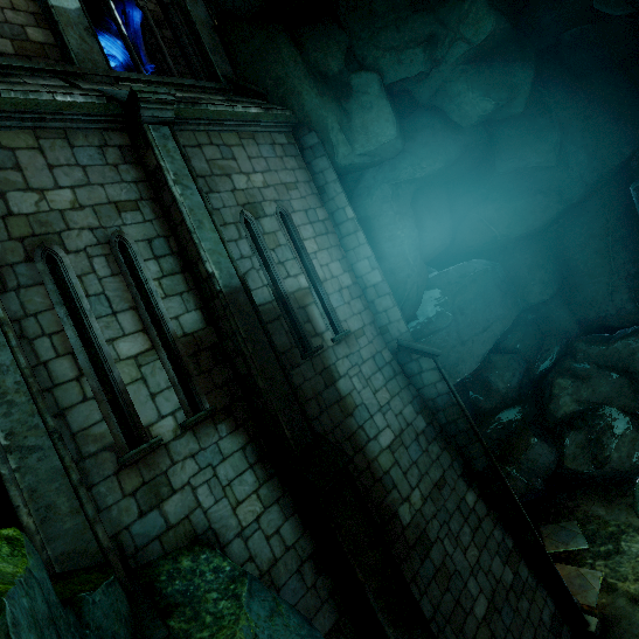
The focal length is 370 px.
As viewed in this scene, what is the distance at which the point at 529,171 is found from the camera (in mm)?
11763

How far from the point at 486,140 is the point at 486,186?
1.73 m

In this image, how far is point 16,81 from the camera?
17.6 feet

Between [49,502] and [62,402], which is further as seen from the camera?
[62,402]

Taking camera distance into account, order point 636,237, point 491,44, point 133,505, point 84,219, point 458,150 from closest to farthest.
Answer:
point 133,505 < point 84,219 < point 491,44 < point 458,150 < point 636,237

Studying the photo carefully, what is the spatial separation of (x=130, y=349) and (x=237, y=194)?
3.69 meters

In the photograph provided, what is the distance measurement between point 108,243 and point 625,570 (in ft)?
46.2

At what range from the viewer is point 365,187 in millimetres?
9615

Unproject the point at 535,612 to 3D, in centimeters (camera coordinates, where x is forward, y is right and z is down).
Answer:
(849, 464, 629)

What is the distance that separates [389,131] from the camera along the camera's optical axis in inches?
335

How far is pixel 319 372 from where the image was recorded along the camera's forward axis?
7411 mm

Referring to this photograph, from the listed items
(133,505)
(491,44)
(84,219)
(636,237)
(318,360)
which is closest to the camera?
(133,505)

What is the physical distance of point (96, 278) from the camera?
525 cm

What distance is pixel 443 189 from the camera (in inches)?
470

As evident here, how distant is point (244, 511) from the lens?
569cm

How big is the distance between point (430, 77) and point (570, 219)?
780 centimetres

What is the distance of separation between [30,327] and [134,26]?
35.3 feet

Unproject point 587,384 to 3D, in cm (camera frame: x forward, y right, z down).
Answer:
(1334, 923, 222)

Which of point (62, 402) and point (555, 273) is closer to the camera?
point (62, 402)

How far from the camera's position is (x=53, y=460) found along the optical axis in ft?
13.2

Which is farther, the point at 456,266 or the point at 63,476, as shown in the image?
the point at 456,266

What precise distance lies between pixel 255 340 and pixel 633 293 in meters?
13.5

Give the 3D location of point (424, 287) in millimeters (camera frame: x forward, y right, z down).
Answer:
(11636, 3234, -1005)
